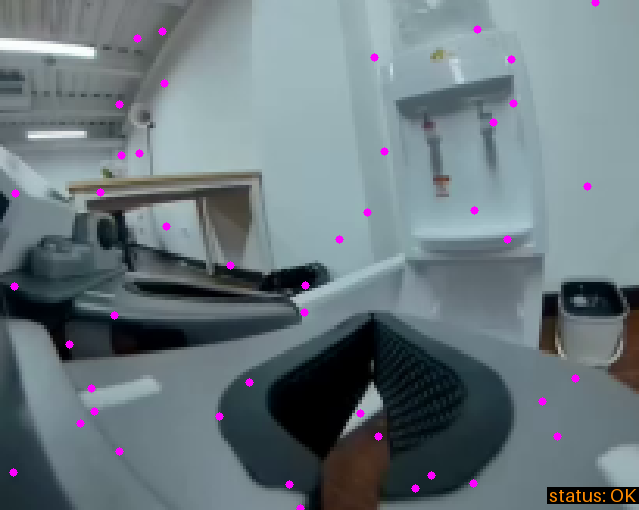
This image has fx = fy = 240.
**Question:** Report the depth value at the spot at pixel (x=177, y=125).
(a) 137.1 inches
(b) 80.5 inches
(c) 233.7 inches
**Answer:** b

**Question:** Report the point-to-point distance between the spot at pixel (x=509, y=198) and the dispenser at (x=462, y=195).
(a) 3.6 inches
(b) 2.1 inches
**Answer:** a

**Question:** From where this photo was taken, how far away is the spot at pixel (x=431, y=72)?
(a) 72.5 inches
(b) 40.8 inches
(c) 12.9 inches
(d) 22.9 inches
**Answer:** c

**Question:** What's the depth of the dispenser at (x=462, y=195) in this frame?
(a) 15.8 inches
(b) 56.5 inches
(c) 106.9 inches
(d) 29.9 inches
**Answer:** a

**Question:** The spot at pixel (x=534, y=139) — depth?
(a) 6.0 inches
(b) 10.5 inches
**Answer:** b

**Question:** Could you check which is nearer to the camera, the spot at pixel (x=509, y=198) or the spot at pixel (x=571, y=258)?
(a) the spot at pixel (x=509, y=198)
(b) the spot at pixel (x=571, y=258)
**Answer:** a

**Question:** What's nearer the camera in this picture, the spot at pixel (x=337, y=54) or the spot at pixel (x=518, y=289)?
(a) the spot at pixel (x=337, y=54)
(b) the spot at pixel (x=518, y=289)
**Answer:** b

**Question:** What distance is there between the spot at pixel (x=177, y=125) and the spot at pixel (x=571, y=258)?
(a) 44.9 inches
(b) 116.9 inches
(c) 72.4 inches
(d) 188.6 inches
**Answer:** b

